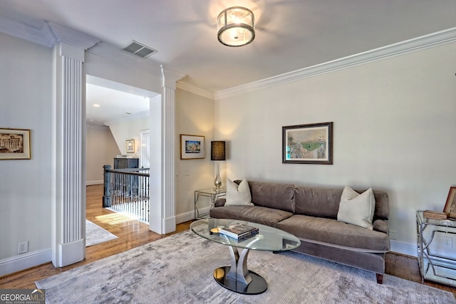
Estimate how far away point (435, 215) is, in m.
2.357
